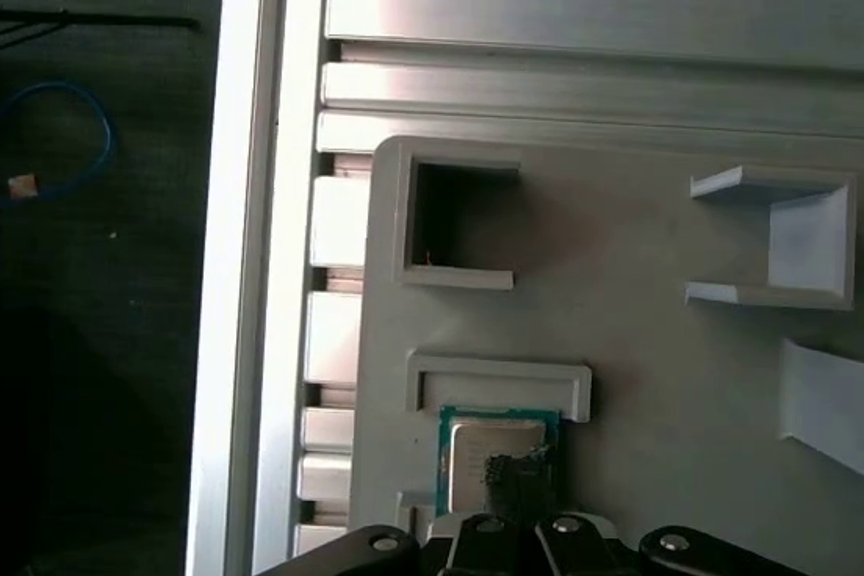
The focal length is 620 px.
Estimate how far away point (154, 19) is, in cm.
106.6
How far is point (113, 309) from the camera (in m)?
1.064
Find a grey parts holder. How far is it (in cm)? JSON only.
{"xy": [811, 202], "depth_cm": 18.3}
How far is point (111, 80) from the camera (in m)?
1.085
